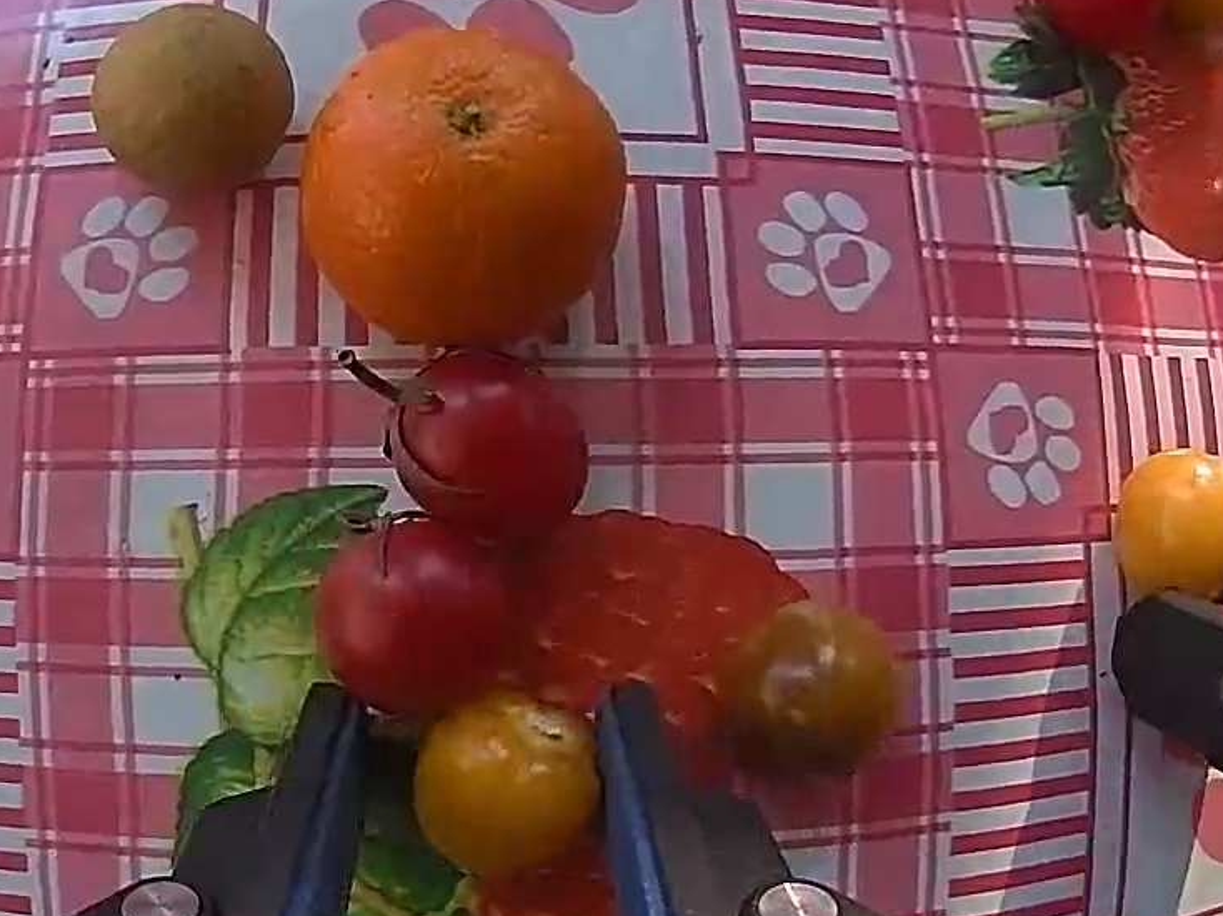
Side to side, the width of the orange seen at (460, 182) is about 37mm.
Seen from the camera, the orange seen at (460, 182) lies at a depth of 107mm.
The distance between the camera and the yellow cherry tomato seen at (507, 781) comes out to 110mm.
